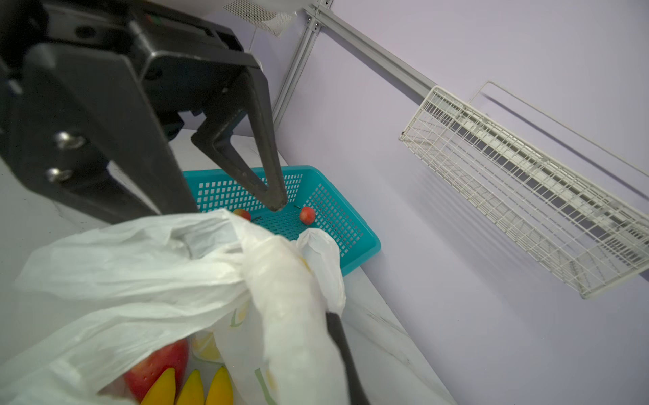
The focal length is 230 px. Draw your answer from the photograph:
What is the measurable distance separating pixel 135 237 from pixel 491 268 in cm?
51.8

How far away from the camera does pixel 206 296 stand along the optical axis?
8.2 centimetres

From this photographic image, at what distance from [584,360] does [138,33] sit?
0.608m

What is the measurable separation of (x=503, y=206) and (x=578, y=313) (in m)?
0.177

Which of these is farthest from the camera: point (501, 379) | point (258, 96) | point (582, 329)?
point (501, 379)

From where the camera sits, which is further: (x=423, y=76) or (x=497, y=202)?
(x=423, y=76)

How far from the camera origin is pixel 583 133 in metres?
0.325

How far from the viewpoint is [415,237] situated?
50.6cm

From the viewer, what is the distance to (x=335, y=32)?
1.965 ft

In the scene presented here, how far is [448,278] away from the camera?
46.6 centimetres

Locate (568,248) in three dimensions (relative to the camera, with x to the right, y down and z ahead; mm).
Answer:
(361, 73, 331)

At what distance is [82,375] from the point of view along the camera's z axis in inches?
3.05

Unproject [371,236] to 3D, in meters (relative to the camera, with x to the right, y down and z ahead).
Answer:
(0.113, 0.084, 0.505)

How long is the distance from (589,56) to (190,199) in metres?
0.520

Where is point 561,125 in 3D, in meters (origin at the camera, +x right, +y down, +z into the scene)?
(0.349, -0.095, 0.329)

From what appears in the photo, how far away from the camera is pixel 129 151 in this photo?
2.86 inches

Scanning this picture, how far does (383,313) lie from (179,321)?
50.9 centimetres

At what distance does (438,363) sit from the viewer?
48.2 centimetres

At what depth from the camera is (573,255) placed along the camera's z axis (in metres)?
0.327

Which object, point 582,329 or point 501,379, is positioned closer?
point 582,329

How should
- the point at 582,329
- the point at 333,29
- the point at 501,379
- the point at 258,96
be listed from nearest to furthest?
the point at 258,96 < the point at 582,329 < the point at 501,379 < the point at 333,29

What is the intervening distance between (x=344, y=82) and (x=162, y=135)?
609 millimetres

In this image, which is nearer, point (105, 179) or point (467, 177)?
point (105, 179)
